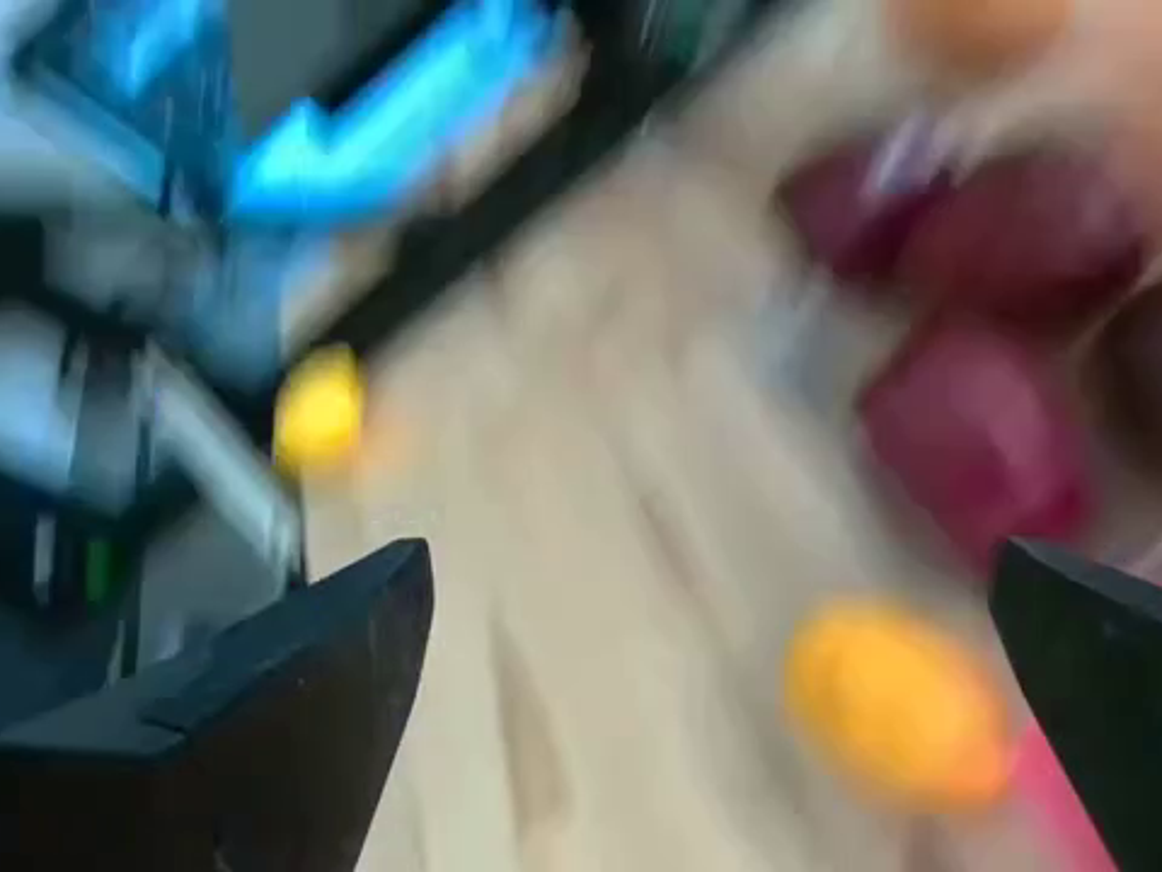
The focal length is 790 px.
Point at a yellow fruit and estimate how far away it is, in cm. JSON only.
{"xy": [318, 420], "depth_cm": 50.4}
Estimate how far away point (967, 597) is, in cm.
28.7
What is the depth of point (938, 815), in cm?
26.2
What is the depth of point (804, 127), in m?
0.44
